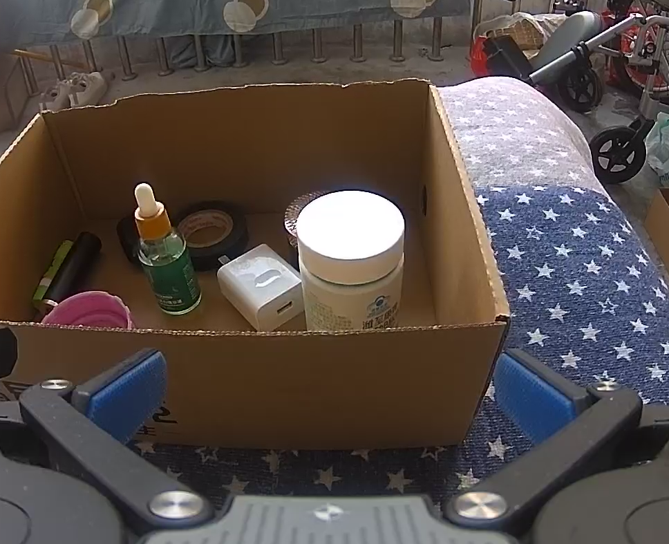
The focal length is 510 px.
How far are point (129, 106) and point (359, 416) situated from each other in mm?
289

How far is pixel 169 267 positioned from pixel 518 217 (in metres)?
0.29

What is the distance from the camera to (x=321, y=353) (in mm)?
215

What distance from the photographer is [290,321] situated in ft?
1.14

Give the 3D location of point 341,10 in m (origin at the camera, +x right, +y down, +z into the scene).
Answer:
(0.029, -0.943, 1.705)

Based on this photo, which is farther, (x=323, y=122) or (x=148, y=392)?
(x=323, y=122)

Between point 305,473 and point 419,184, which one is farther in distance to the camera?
point 419,184

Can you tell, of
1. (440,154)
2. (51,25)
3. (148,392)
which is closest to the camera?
(148,392)

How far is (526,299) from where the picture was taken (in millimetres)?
371

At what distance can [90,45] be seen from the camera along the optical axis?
177.3 cm

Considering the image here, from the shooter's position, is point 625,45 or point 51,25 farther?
point 51,25

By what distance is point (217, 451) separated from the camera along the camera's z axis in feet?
0.98

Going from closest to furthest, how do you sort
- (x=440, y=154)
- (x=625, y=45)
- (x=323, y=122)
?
(x=440, y=154), (x=323, y=122), (x=625, y=45)

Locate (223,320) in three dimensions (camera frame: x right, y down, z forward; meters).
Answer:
(-0.077, 0.034, 0.357)

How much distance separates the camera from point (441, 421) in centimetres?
26.7

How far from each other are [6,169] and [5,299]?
9.5 cm

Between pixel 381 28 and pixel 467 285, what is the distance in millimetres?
1823

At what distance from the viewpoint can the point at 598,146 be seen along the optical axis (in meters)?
1.23

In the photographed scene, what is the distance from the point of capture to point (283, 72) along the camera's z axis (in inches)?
72.05

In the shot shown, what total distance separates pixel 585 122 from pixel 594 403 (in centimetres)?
167.6

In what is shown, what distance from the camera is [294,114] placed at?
37.7cm

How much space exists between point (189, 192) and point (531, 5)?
1.87 metres

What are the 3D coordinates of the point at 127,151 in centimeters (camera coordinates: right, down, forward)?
(-17.1, -9.7, 39.6)
